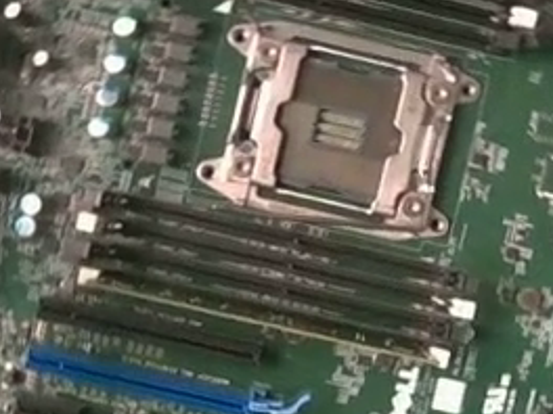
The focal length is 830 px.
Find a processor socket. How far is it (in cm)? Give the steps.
Position in the image: (340, 126)
Edges: (234, 108), (441, 152)
Apparent size = sqrt((441 - 234)^2 + (152 - 108)^2) = 212 px
Physical size: about 8.5 cm
Distance = focal length * physical size / apparent size = 830 * 8.5 / 212 = 33.3 cm
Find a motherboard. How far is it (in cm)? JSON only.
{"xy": [298, 205], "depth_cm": 33.5}
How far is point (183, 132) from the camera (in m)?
0.335
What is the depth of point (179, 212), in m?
0.333
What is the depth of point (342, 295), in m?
0.334
